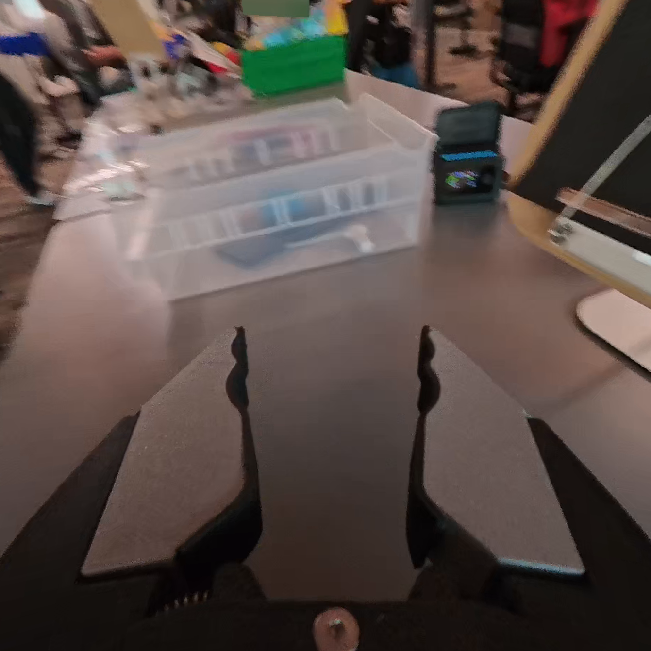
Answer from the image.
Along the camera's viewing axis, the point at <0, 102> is 2891 mm out.
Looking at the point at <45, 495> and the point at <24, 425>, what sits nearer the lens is the point at <45, 495>.
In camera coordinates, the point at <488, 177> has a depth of 453 mm.
